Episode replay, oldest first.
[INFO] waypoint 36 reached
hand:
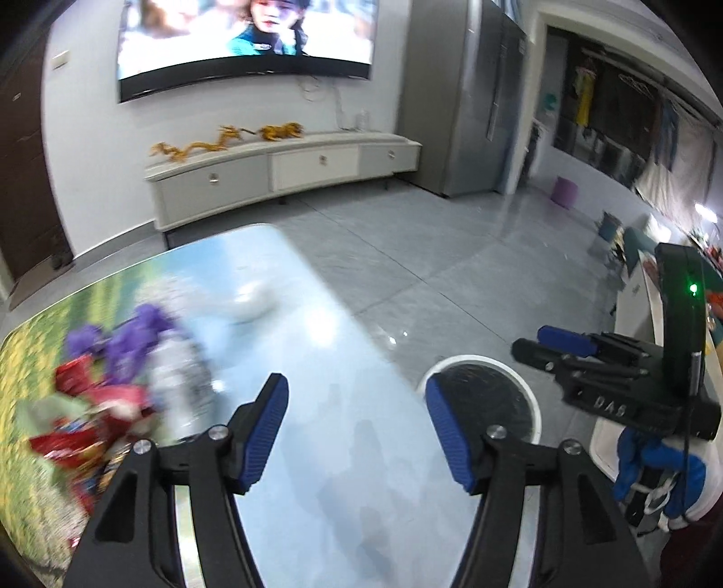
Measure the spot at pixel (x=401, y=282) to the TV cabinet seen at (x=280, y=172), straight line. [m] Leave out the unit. 0.879
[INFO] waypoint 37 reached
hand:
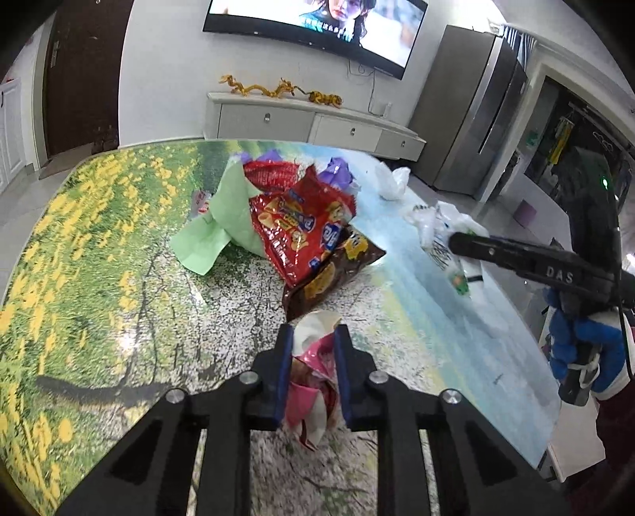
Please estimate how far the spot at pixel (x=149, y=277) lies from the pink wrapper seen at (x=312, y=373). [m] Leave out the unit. 0.139
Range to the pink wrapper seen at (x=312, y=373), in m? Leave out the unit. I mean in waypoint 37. 0.104
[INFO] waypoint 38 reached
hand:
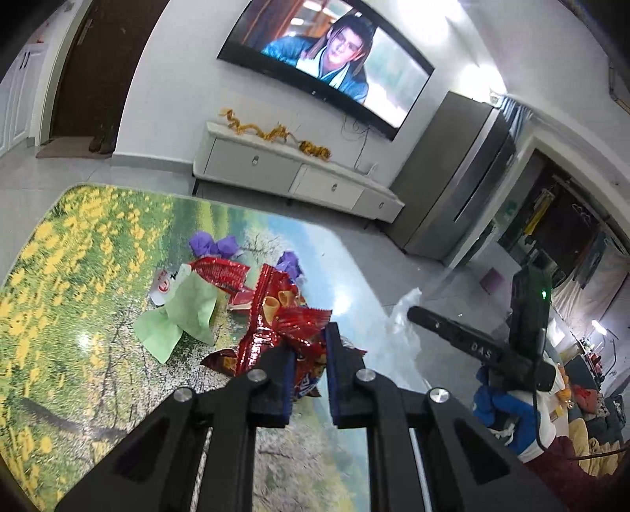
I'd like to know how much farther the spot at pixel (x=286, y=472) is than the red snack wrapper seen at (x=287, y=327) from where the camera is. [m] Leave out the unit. 0.033
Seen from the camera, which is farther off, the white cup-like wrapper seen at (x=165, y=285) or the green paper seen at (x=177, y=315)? white cup-like wrapper
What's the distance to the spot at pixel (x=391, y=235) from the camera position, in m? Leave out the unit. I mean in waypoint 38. 2.281
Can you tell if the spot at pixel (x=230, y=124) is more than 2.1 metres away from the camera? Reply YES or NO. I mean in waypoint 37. NO
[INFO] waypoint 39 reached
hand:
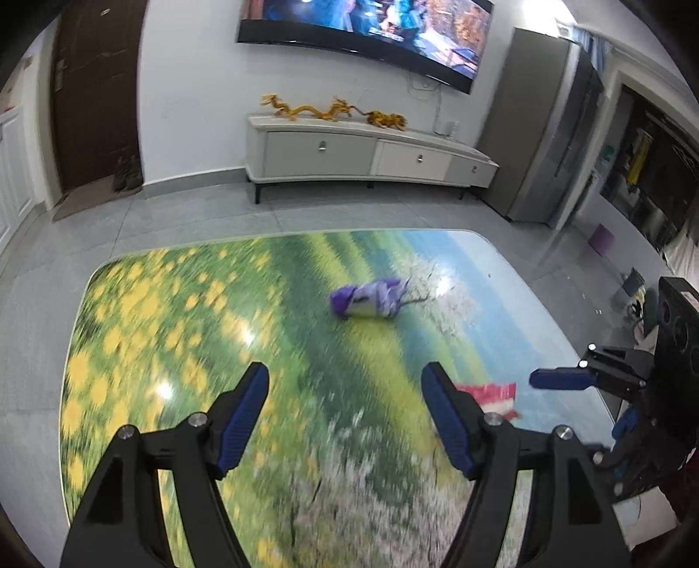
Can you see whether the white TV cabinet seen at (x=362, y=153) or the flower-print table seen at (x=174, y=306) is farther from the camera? white TV cabinet
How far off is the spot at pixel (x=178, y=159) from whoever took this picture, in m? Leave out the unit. 1.093
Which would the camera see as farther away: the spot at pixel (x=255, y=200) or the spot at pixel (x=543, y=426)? spot at pixel (x=255, y=200)
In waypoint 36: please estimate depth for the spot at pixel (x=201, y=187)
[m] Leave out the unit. 1.075
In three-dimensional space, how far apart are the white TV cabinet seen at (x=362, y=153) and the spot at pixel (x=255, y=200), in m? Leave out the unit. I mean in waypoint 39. 0.600
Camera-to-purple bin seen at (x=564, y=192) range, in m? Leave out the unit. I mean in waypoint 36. 2.521
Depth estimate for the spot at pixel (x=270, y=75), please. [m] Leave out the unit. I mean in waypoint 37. 1.191
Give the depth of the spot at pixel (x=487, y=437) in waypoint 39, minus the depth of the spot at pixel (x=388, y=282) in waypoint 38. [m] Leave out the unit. -1.512
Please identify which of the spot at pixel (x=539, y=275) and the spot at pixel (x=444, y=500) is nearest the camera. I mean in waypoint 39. spot at pixel (x=444, y=500)
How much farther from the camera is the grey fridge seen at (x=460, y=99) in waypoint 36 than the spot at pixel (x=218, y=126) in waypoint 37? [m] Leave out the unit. 0.312
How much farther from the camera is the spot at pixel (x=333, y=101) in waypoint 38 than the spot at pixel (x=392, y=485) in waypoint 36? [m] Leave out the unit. 1.247
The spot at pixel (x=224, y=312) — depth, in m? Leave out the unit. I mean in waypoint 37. 0.154
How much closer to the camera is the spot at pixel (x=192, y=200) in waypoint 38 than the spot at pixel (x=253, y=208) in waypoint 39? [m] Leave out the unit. 0.795
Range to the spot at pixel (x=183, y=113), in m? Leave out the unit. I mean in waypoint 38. 1.126
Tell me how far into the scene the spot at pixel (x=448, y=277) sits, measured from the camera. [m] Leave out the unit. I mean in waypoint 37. 0.185
